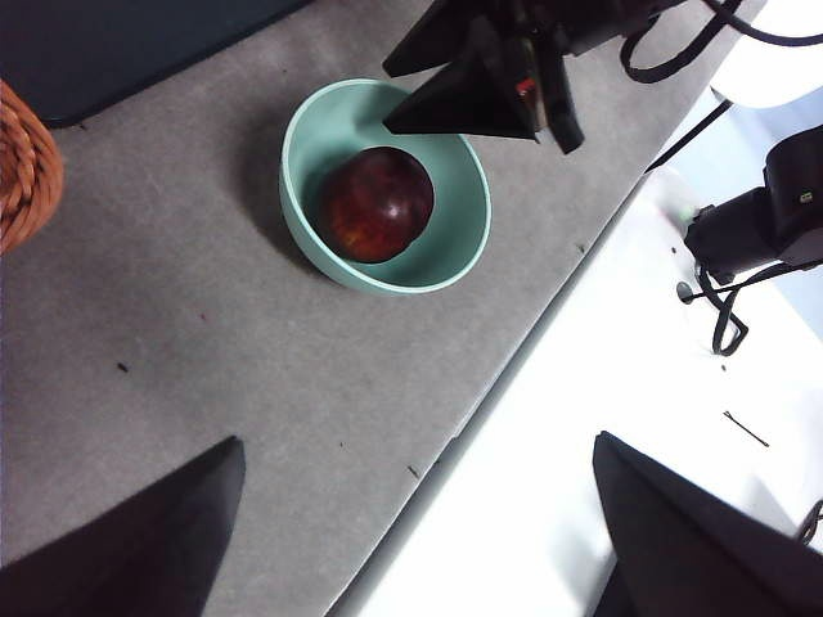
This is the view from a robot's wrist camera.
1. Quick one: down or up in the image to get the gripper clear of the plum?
down
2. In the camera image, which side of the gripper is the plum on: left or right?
left
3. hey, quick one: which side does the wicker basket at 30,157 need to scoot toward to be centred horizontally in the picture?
right
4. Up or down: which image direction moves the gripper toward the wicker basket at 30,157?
up
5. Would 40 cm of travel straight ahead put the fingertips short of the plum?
No
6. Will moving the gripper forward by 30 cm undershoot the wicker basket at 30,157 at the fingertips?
No
